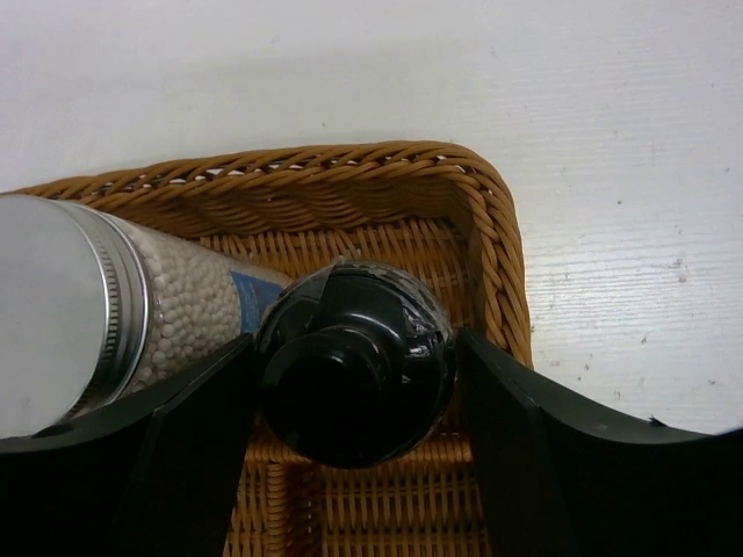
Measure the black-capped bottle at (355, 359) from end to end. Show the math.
Actual span ~ 5.6 cm
Opposite edges: (349, 262), (363, 468)
Span in the image = sqrt((363 - 349)**2 + (468 - 262)**2) = 206 px
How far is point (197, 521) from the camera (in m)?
0.10
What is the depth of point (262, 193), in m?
0.21
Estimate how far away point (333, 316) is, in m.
0.12
